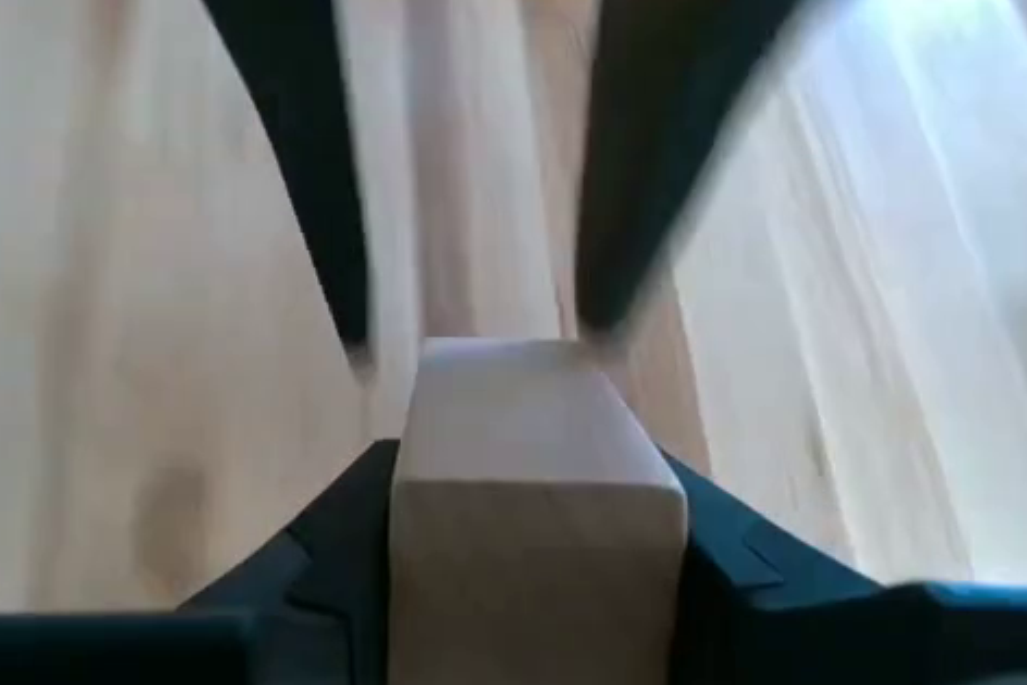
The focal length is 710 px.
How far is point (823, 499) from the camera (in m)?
0.222
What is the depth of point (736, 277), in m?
0.248
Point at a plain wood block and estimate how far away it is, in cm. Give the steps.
Position in the image: (536, 512)
Edges: (392, 528), (684, 540)
Span in the image = √((684 - 392)² + (540 - 528)²) = 292 px
Real span ≈ 3.0 cm
Depth = focal length × real span / span in the image = 710 × 3.0 / 292 = 7.3 cm
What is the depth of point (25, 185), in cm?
19.7
